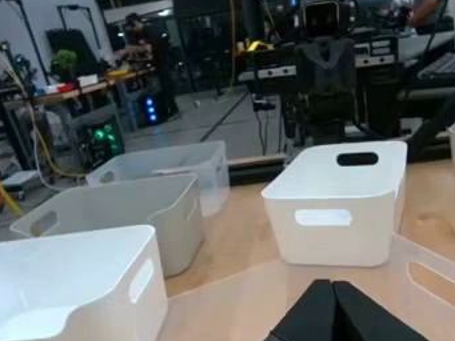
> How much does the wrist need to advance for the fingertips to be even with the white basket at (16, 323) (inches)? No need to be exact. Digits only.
11
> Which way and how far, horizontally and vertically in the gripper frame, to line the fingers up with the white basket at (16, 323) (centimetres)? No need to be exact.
29 left; 19 down
